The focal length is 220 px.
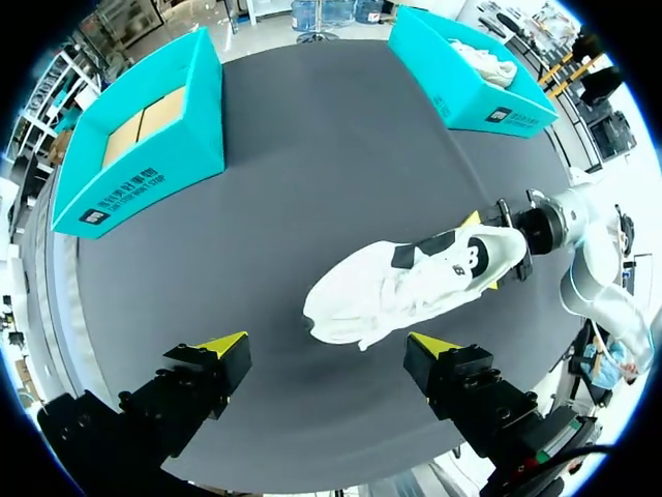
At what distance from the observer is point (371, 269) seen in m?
0.24

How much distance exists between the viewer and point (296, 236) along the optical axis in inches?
11.41

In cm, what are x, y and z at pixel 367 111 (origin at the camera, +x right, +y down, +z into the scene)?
(6.6, -24.4, 31.3)

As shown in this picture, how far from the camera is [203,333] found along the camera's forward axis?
0.27 meters

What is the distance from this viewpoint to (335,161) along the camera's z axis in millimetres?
302

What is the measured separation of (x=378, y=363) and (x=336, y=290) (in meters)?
0.14

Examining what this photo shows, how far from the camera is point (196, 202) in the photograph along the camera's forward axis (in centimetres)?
28.5

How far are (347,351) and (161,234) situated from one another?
1.113 ft

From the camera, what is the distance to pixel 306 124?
0.30 metres

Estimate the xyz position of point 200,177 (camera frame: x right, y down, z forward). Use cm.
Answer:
(-19.7, -11.7, 27.8)

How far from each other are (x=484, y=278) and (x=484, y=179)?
20.6 centimetres

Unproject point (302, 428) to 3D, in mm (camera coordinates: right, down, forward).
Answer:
(-43, 279, 267)

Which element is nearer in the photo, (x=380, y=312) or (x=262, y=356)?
(x=380, y=312)

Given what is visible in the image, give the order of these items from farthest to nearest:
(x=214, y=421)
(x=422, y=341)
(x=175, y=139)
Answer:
(x=214, y=421) > (x=175, y=139) > (x=422, y=341)

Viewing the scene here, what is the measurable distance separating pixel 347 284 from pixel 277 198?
154 mm

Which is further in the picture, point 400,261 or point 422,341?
point 400,261

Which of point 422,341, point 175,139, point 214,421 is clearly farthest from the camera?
point 214,421

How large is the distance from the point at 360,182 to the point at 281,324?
0.743ft

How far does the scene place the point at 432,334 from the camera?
290 mm

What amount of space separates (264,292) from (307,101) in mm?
317

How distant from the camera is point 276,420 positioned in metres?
0.27

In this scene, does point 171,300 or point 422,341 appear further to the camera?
point 171,300

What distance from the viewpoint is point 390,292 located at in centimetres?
21.4
